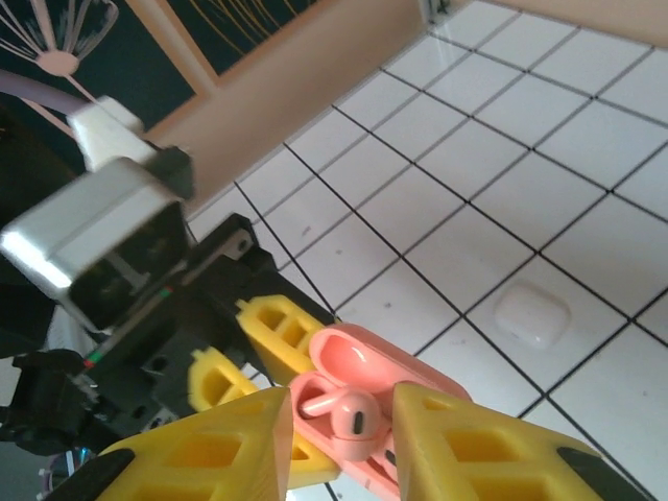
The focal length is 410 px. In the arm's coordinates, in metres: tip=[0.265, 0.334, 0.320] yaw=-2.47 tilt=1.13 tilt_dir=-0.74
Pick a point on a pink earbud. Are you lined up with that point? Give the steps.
Pink earbud: pixel (353, 409)
Where the gripper would land if lowered straight down: (379, 436)
Gap right in the picture ≈ -0.006 m
Gap up in the picture ≈ 0.007 m
Picture right, in the arm's axes = (cos(yaw), sin(yaw)) = (cos(-2.47), sin(-2.47)) = (-0.783, -0.622)
Picture up, in the arm's axes = (-sin(yaw), cos(yaw)) = (0.622, -0.783)
Move = gap right · picture right + gap up · picture up = -0.006 · (-0.783, -0.622) + 0.007 · (0.622, -0.783) = (0.009, -0.002) m
Target = tip + move = (0.265, 0.334) + (0.009, -0.002) = (0.274, 0.332) m
Distance to move = √(0.009² + (-0.002)²) = 0.009 m
Lined up (within 0.02 m)? 0.009 < 0.02, so yes
